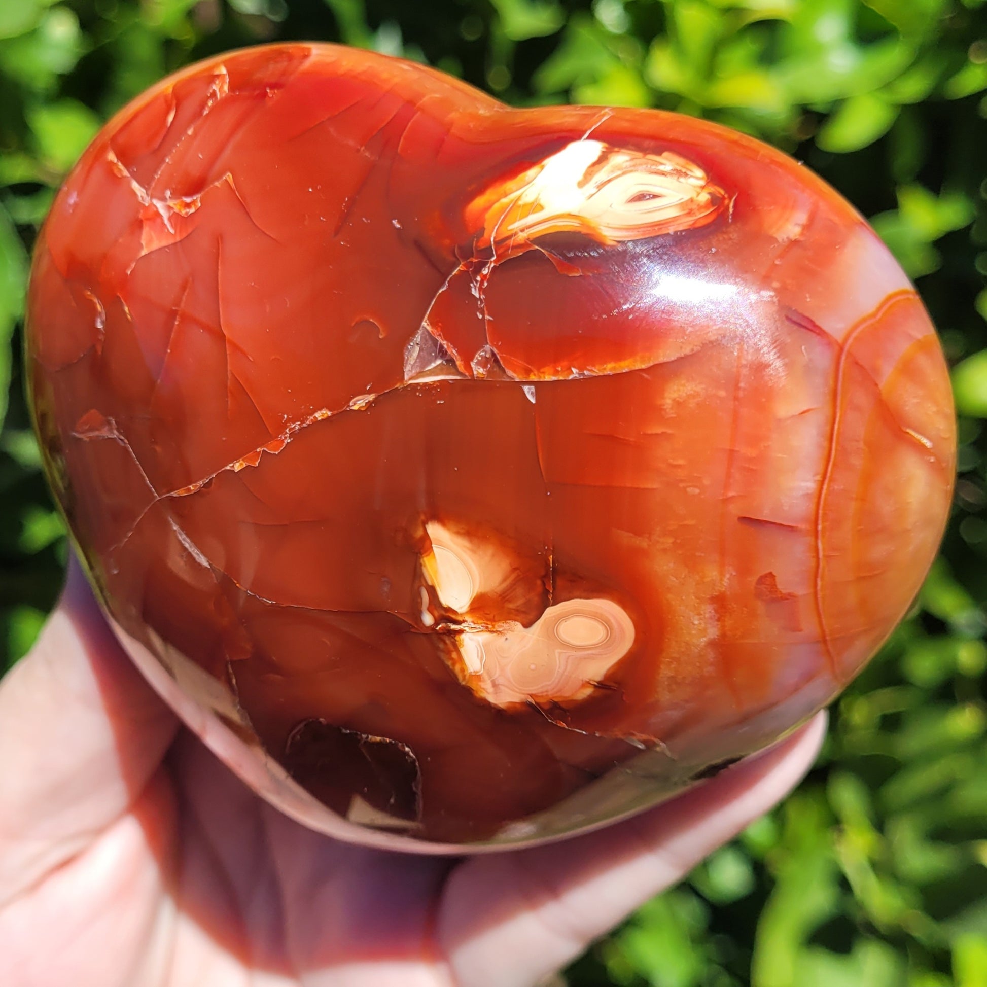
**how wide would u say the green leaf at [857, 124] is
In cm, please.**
~1.7 cm

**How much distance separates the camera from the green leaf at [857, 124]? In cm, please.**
~49.1 cm

